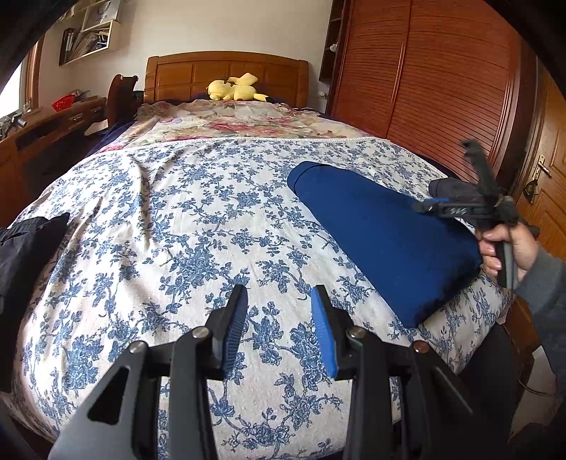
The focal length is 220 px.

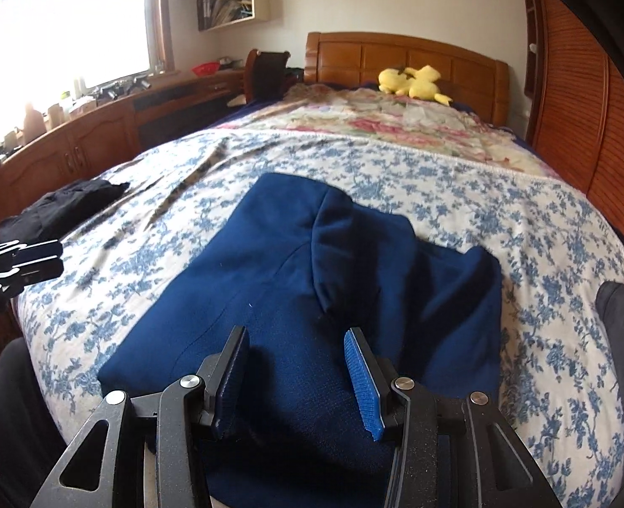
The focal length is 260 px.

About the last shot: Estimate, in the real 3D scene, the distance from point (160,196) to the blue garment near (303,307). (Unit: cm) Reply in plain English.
About 44 centimeters, straight-line.
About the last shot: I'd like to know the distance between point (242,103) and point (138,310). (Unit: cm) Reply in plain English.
It's about 164 centimeters.
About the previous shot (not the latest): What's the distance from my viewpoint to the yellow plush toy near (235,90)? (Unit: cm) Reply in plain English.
Somewhere near 140 centimeters.
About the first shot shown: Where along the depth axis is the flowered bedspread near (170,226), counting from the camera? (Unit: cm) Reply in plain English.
31 centimeters from the camera.
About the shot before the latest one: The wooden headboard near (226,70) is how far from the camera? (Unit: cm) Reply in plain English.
Maybe 141 centimeters.
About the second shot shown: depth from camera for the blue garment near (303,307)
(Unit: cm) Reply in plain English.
The blue garment near (303,307) sits about 15 centimeters away.
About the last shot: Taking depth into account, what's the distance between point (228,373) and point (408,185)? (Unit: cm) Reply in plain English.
The distance is about 48 centimeters.
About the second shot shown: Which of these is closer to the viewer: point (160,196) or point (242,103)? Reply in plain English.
Point (160,196) sits closer.
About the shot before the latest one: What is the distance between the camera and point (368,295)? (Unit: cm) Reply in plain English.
Its depth is about 24 centimeters.
